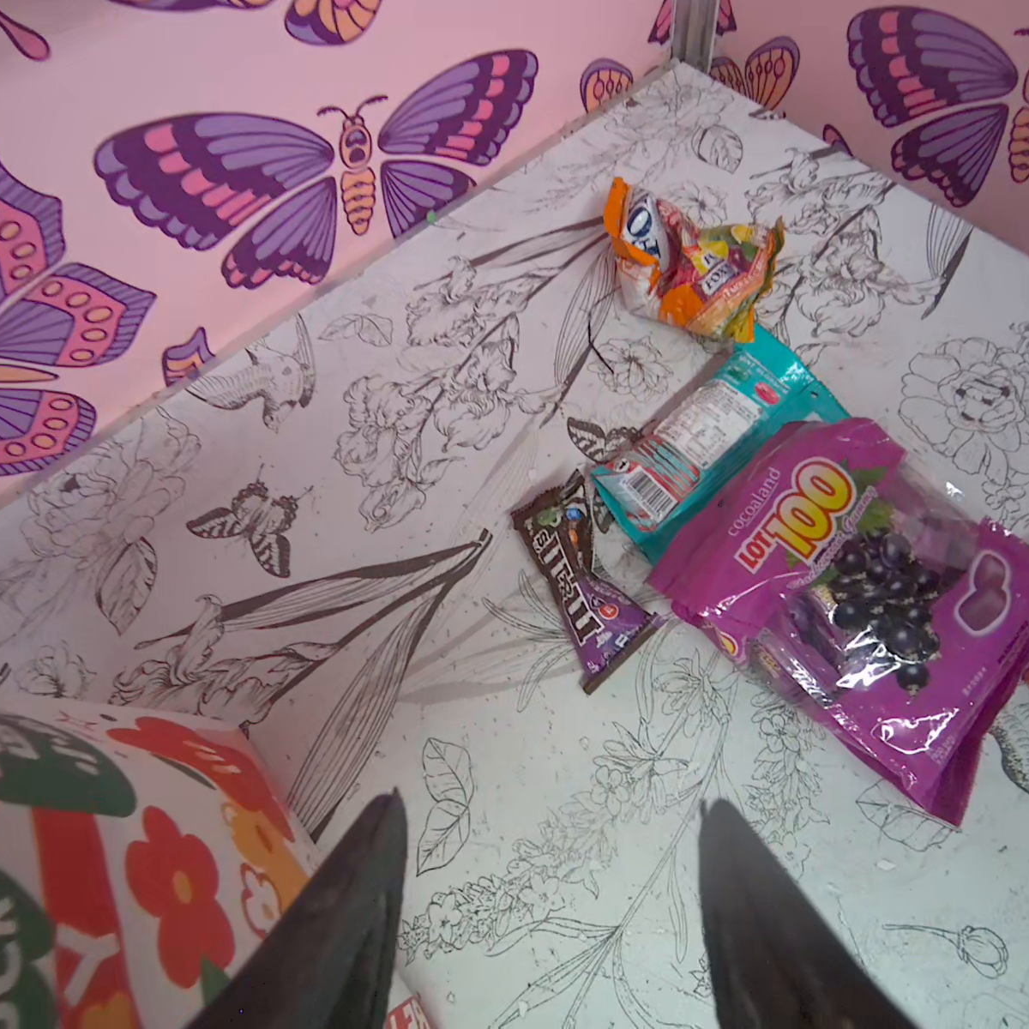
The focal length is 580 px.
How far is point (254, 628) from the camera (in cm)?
38.9
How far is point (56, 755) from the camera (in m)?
0.151
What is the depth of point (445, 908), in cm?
31.0
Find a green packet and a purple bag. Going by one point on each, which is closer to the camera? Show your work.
Green packet: pixel (669, 473), depth ≈ 37.2 cm
Purple bag: pixel (886, 605), depth ≈ 28.4 cm
Depths: 28.4 < 37.2
Closer: purple bag
